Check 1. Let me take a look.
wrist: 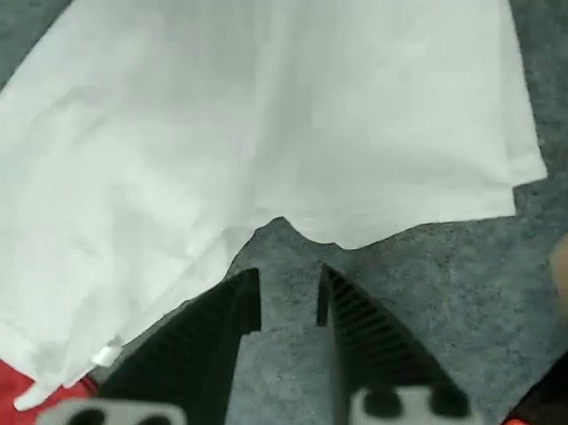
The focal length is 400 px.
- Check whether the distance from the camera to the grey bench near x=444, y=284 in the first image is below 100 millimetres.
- No
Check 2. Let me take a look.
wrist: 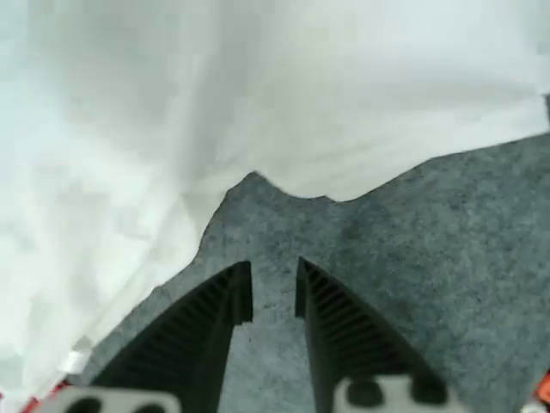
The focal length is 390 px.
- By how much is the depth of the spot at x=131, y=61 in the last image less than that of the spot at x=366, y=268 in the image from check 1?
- 72 millimetres
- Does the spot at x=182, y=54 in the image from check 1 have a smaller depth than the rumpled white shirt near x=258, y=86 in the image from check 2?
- No
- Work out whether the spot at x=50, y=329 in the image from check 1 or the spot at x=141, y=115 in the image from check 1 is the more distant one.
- The spot at x=50, y=329 in the image from check 1
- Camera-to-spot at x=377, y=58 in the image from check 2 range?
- Around 157 millimetres
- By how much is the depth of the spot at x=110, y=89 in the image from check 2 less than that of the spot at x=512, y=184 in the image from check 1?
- 50 millimetres
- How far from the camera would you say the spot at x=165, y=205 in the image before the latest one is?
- Around 223 millimetres
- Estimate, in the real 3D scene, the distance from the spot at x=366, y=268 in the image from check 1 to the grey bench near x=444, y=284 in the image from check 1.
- Around 46 millimetres
